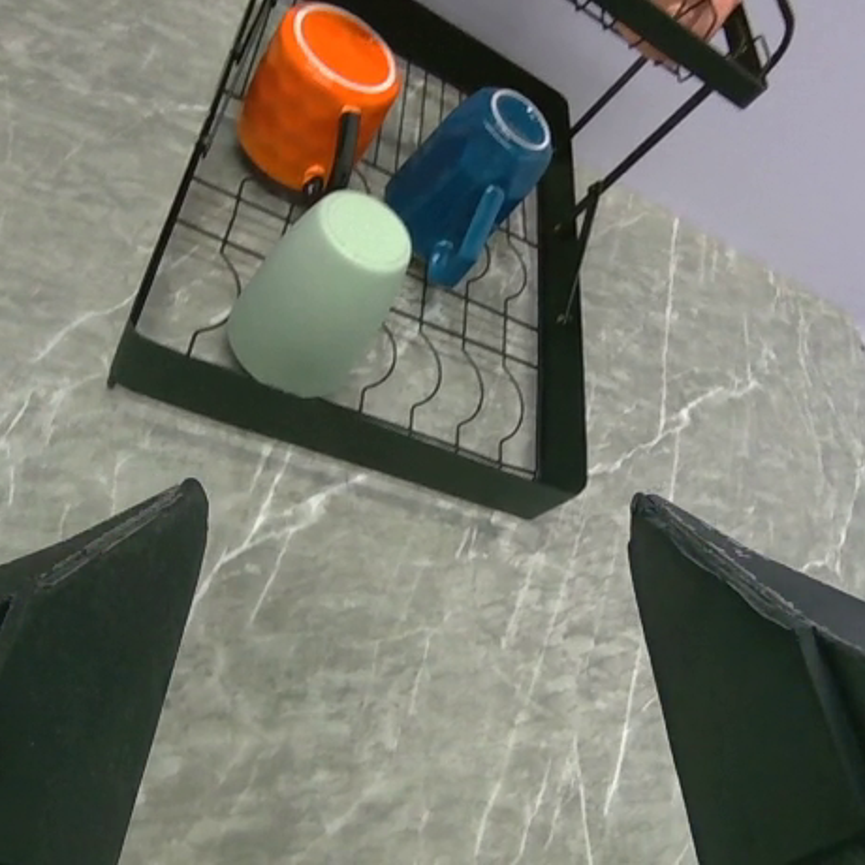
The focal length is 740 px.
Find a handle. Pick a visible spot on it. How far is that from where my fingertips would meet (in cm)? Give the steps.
Where the fingertips would meet: pixel (415, 506), depth ≈ 14.9 cm
Handle: pixel (450, 264), depth ≈ 50.2 cm
Ahead = object depth - fingertip depth = 50.2 - 14.9 = 35.3 cm
Right of the fingertips ≈ 1.0 cm
Down from the fingertips ≈ -12.3 cm
Distance = √(ahead² + right² + down²) = √(35.3² + 1.0² + (-12.3)²) = 37.4 cm
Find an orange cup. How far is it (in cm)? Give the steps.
Pixel: (324, 85)
Opposite edges: (276, 182), (358, 18)
Span in the image = √((358 - 276)² + (182 - 18)²) = 183 px
True span ≈ 11.6 cm
Distance from the camera = focal length × true span / span in the image = 740 × 11.6 / 183 = 46.9 cm
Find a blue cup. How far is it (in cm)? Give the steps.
Pixel: (487, 155)
Opposite edges: (422, 145), (509, 213)
Span in the image = √((509 - 422)² + (213 - 145)²) = 110 px
True span ≈ 7.4 cm
Distance from the camera = focal length × true span / span in the image = 740 × 7.4 / 110 = 49.8 cm
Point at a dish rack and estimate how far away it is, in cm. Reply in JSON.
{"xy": [461, 405], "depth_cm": 53.3}
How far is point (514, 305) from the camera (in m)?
0.61
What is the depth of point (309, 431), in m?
0.41
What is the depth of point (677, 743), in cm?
11.9
